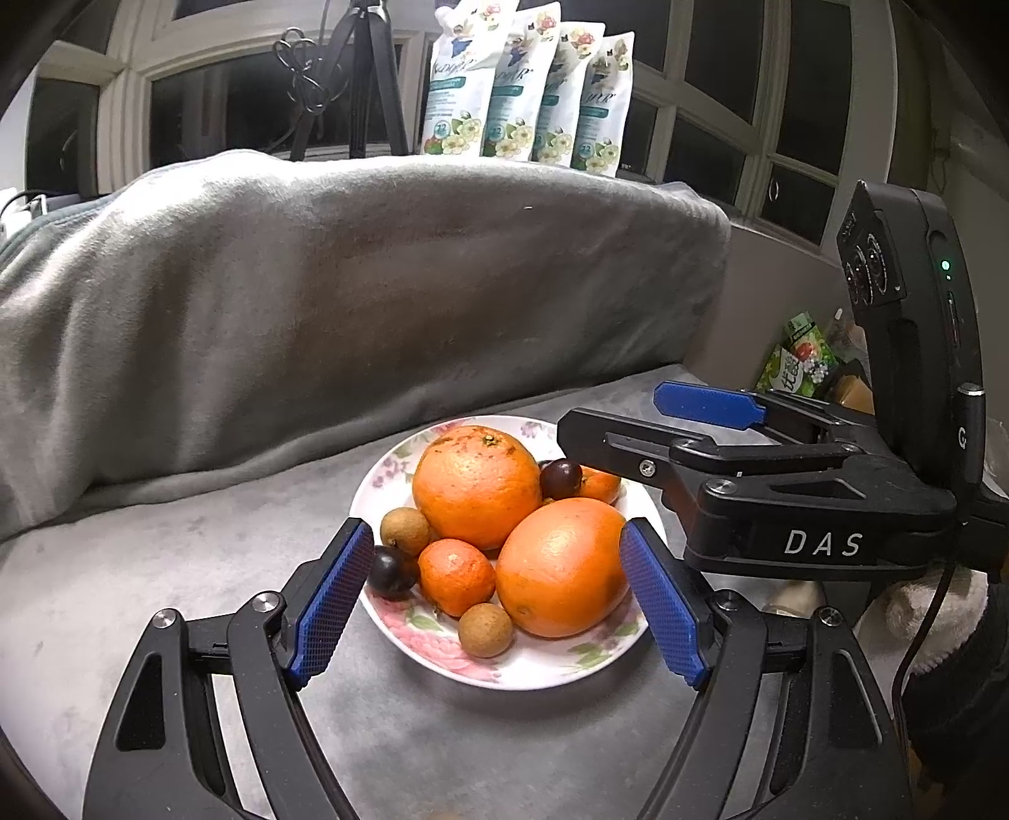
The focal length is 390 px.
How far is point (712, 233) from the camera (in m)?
0.32
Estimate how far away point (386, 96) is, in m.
0.21
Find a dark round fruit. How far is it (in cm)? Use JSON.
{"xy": [562, 477], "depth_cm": 20.4}
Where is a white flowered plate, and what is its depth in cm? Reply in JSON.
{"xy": [534, 661], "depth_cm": 15.5}
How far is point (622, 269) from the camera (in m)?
0.30
